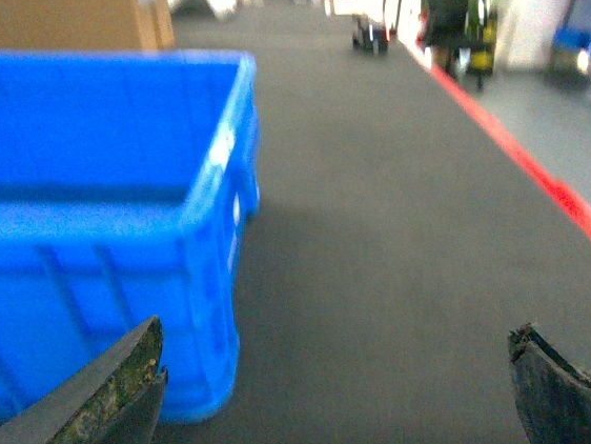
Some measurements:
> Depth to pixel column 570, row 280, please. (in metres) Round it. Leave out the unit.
0.42
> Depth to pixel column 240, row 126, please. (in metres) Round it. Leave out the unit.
0.34
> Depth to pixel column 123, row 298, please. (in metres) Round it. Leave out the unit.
0.22
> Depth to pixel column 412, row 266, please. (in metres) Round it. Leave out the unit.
0.44
